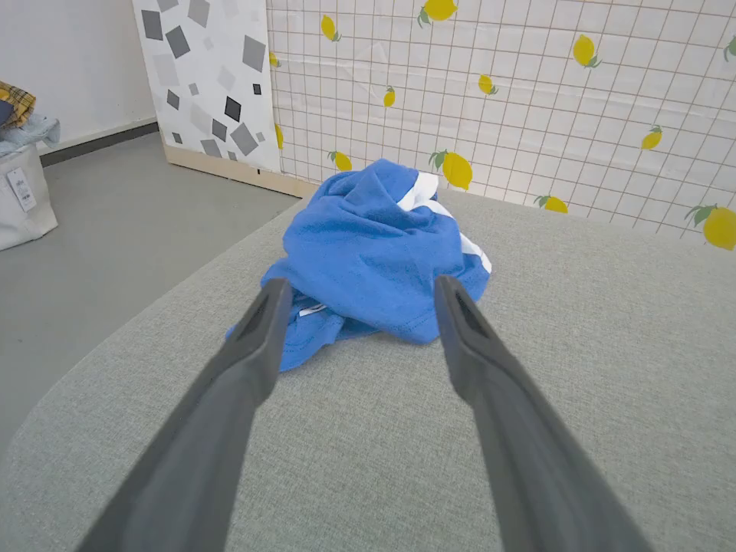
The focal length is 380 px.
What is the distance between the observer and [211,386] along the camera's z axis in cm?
7.2

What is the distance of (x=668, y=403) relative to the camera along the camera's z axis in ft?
0.78

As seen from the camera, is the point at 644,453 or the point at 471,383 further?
the point at 644,453

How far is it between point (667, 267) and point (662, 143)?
0.59 metres

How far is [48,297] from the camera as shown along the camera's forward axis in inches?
31.93

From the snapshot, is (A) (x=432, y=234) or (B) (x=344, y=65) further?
(B) (x=344, y=65)

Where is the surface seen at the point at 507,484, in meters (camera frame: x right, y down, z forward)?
(0.023, 0.034, 0.062)

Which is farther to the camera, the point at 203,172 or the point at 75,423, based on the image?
the point at 203,172

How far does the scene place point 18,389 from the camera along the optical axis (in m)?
0.62

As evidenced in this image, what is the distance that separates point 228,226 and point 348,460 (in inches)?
39.40

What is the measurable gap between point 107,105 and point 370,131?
4.120 feet

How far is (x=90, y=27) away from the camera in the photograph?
1.32m

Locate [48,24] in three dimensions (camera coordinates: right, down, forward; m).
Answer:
(-1.140, -0.901, 1.190)

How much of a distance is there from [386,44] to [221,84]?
55.3 cm

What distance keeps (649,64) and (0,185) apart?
4.879 ft

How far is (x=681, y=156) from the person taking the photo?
0.77 m

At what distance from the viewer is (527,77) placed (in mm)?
803

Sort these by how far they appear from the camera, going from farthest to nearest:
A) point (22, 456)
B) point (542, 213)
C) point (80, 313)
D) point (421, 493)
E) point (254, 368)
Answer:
point (80, 313) → point (542, 213) → point (22, 456) → point (421, 493) → point (254, 368)

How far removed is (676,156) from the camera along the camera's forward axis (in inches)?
30.48

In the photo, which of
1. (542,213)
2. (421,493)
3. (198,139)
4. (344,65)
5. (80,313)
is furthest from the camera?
(198,139)

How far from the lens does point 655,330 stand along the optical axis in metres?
0.29

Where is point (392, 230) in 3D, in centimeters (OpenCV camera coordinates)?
(1.8, -3.6, 29.0)

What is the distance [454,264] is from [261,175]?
1095 mm
